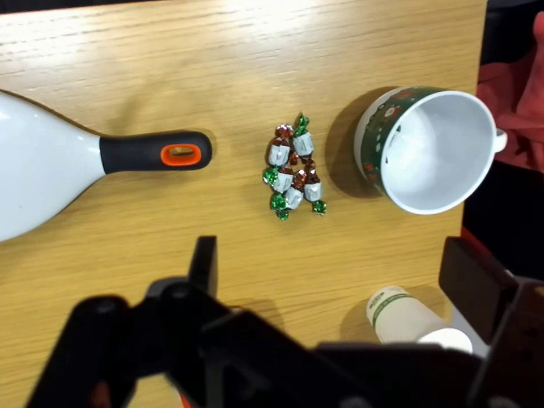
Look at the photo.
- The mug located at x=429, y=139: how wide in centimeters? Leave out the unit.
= 13.3
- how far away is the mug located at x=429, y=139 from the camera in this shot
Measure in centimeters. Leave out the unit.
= 46.9
